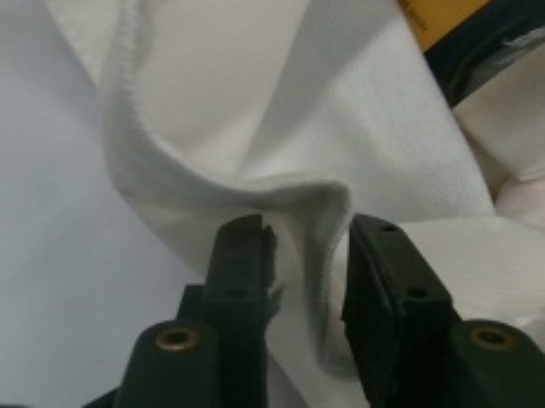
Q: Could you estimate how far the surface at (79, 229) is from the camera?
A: approximately 0.155 meters
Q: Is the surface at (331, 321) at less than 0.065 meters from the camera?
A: nope
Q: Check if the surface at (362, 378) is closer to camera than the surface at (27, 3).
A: yep
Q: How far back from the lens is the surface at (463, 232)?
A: approximately 0.105 meters
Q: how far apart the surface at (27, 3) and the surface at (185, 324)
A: approximately 0.144 meters
